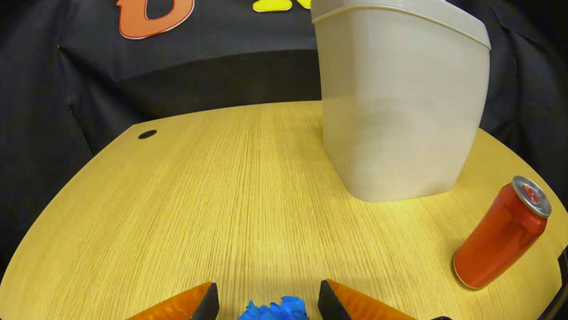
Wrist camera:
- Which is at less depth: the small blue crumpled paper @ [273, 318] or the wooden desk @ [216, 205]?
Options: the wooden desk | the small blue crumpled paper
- the small blue crumpled paper
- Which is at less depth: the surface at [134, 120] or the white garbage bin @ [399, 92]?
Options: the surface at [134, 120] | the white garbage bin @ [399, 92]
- the white garbage bin @ [399, 92]
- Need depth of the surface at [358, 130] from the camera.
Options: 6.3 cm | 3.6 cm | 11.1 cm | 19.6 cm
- 19.6 cm
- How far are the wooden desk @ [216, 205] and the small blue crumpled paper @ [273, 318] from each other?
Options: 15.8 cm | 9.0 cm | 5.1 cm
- 15.8 cm
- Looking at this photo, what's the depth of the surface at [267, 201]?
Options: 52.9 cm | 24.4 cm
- 24.4 cm
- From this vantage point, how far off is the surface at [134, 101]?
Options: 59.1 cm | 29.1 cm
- 59.1 cm
